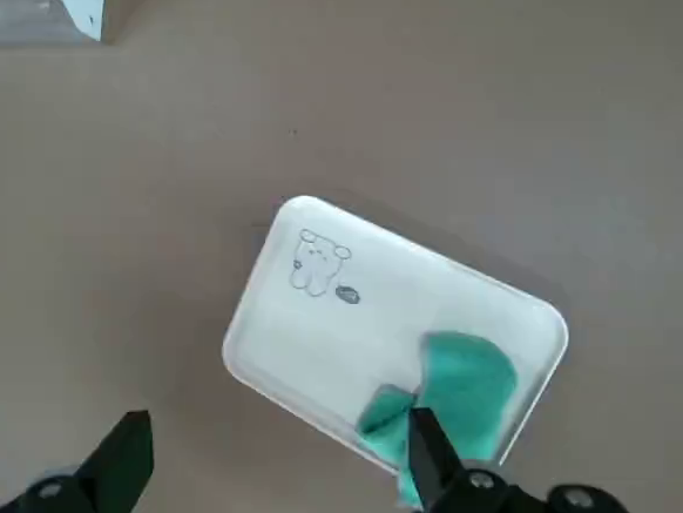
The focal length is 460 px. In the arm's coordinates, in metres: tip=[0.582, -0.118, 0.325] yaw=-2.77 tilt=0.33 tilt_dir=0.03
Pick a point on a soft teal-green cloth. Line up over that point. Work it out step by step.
Soft teal-green cloth: at (467, 386)
Where the gripper would land: (399, 305)
Error right in the image: about 0.064 m
Error up in the image: about -0.069 m
Image right, in the arm's axes = (cos(yaw), sin(yaw)) = (cos(-2.77), sin(-2.77)) = (-0.932, -0.363)
Image up, in the arm's axes = (-sin(yaw), cos(yaw)) = (0.363, -0.932)
Move = error right * image right + error up * image up = 0.064 * (-0.932, -0.363) + (-0.069) * (0.363, -0.932) = (-0.085, 0.041) m
New position = tip + move = (0.582, -0.118) + (-0.085, 0.041) = (0.497, -0.077) m
Distance to move = sqrt((-0.085)^2 + 0.041^2) = 0.094 m
Already lined up (within 0.02 m)? 0.094 >= 0.02, so no
